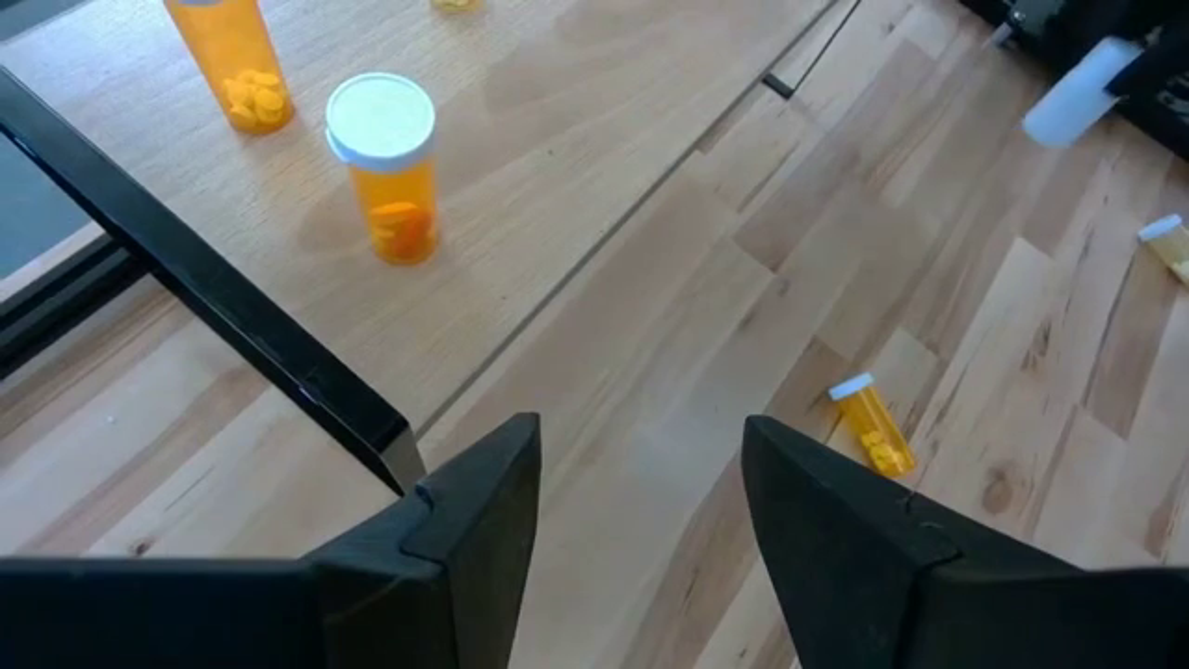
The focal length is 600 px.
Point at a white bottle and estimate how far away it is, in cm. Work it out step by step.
Location: (1071, 108)
Edge pixels: (1068, 75), (1106, 113)
Size in pixels = √((1106 - 1068)² + (113 - 75)²) = 54 px
Actual size ≈ 3.2 cm
Distance = focal length · actual size / size in pixels = 600 · 3.2 / 54 = 35.6 cm
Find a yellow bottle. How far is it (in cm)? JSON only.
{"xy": [229, 38], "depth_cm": 17.2}
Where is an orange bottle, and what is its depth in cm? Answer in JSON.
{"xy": [378, 108], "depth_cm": 15.0}
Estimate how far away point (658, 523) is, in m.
0.333
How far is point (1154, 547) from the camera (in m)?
0.388
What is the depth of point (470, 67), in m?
0.235
